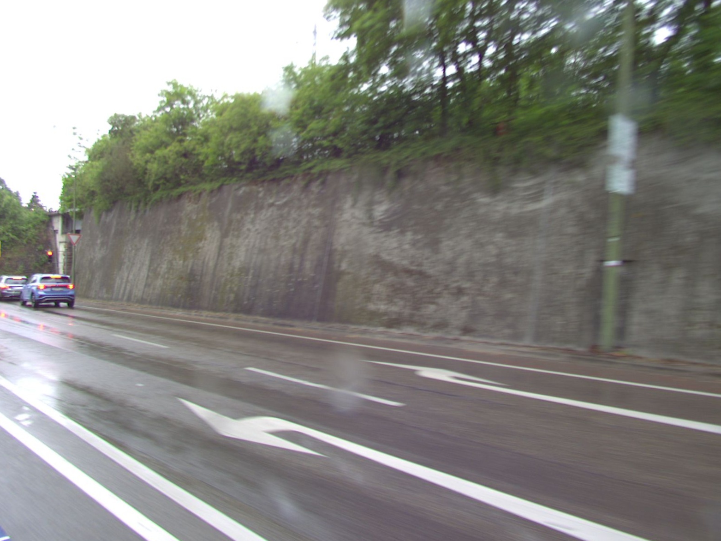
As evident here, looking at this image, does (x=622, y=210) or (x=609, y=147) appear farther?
(x=609, y=147)

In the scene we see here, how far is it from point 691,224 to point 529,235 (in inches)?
100

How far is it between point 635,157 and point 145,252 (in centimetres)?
2012

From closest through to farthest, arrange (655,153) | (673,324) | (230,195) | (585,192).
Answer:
(673,324) → (655,153) → (585,192) → (230,195)

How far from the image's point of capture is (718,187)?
7604mm

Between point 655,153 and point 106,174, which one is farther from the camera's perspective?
point 106,174

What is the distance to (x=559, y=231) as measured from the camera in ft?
29.6

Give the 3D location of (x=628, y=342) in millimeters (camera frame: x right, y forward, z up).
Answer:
(4488, 8105, -1177)

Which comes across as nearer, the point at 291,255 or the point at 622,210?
the point at 622,210

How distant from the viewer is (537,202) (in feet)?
31.1

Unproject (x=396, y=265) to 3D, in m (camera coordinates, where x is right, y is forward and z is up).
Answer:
(0.87, 11.40, 0.12)

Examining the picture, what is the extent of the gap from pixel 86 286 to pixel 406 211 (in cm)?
2290

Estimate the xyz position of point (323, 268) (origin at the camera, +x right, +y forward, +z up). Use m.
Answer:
(-1.07, 13.10, 0.06)

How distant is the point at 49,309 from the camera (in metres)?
20.1

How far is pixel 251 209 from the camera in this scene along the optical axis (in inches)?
641

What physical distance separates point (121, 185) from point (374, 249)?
19493 millimetres

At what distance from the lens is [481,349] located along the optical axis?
906 centimetres

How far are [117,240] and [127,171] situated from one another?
413cm

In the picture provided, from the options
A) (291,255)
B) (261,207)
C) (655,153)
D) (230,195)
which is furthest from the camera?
(230,195)

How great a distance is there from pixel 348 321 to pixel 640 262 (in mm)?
6522

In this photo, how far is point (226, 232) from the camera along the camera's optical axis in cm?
1699

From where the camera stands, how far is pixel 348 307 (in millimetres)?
12121

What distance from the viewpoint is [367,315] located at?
37.9 feet
